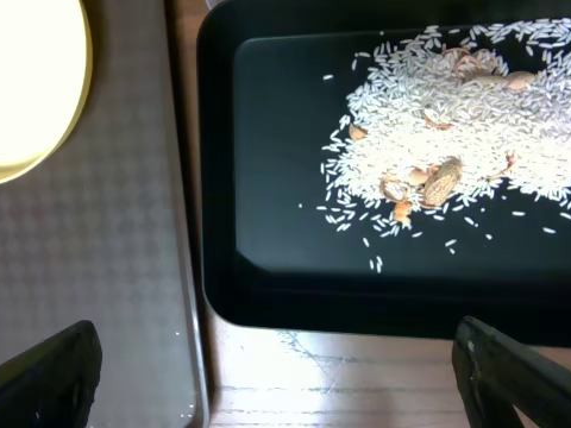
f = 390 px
Q: distance between pixel column 139, row 143 and pixel column 503, row 342? Report lengths in inches.
~9.6 inches.
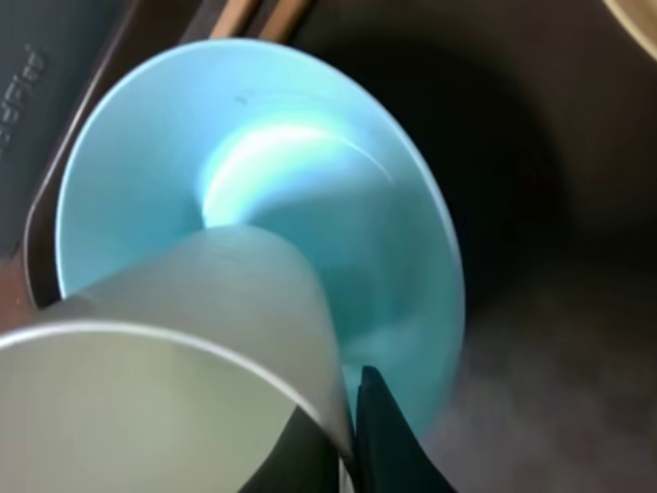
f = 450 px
Q: distance between pixel column 319, row 412 and pixel column 212, row 148? Report lengths in inches.
~4.0 inches.
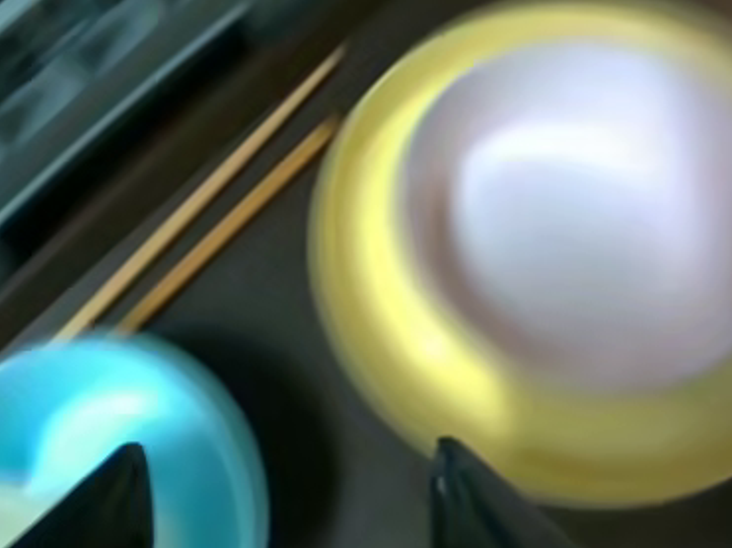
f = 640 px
Q: distance between pixel column 705, row 154 and pixel column 719, row 509? Report lengths in inches.
~5.0 inches.
